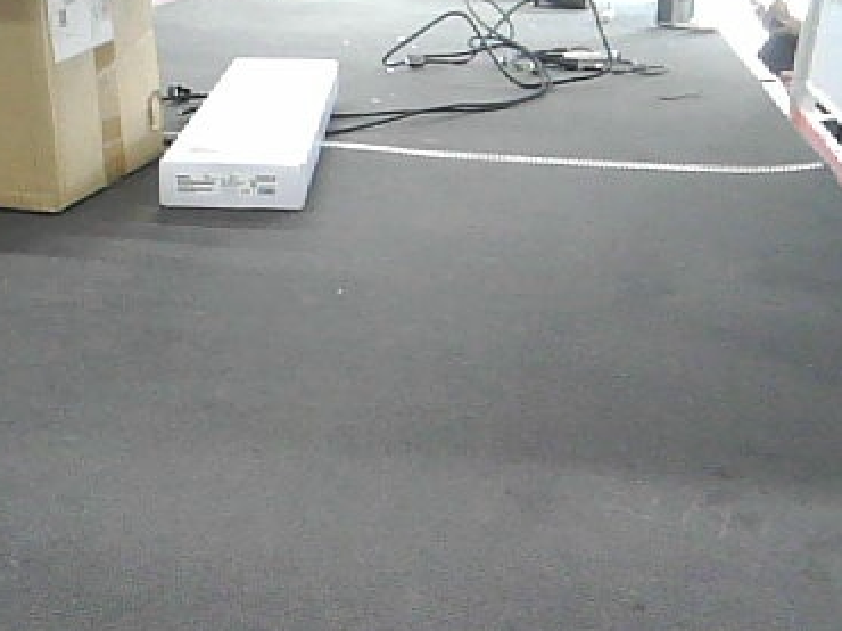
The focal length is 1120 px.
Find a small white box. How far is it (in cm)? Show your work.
Location: (246, 151)
Edges: (184, 131), (322, 135)
Span in the image = sqrt((322 - 184)^2 + (135 - 131)^2) = 138 px
Real span ≈ 14.5 cm
Distance from the camera = focal length * real span / span in the image = 1120 * 14.5 / 138 = 117.7 cm
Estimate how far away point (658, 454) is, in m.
0.670
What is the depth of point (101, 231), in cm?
103.1
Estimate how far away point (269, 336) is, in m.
0.822
